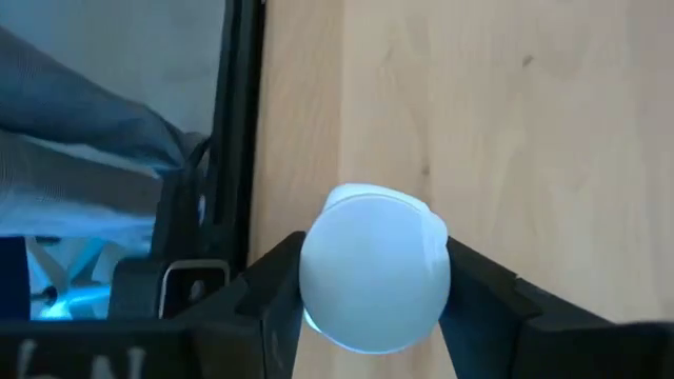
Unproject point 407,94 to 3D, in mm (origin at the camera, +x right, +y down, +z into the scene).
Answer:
(38, -49, 180)

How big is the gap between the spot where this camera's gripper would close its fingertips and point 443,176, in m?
0.077

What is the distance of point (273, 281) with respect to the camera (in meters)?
0.069

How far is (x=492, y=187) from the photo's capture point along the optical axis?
0.163 m

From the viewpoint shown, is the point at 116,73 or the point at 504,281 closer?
the point at 504,281

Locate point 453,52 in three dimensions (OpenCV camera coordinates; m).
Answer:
(0.062, -0.071, 0.178)

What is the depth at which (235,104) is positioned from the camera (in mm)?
193

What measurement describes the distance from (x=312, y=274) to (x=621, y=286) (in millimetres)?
145

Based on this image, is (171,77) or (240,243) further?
(171,77)

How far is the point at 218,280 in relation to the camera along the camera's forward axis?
15.2 centimetres

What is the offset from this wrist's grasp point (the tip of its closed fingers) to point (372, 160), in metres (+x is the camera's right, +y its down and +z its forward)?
(0.008, -0.032, 0.068)

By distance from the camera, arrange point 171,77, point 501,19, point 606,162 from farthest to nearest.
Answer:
point 171,77
point 501,19
point 606,162

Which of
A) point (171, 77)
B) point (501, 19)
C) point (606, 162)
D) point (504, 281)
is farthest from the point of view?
point (171, 77)

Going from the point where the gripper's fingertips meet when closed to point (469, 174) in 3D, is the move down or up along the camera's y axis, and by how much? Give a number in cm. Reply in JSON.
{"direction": "up", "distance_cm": 2.5}

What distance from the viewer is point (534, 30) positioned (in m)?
0.171

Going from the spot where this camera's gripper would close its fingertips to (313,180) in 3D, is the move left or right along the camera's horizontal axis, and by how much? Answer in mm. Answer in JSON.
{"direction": "left", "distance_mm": 23}

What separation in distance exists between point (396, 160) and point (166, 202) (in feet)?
0.367

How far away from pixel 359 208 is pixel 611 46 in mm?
167

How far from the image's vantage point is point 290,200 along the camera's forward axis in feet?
0.602

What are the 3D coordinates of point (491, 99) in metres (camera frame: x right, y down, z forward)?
(0.078, -0.044, 0.170)

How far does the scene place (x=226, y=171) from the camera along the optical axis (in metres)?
0.184

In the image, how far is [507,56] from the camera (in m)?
0.172

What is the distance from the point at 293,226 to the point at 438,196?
0.250ft

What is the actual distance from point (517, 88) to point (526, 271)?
89 millimetres

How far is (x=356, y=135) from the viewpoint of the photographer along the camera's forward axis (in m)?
0.182

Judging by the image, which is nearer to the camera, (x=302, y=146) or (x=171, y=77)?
(x=302, y=146)

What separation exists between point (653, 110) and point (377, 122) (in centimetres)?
12.7
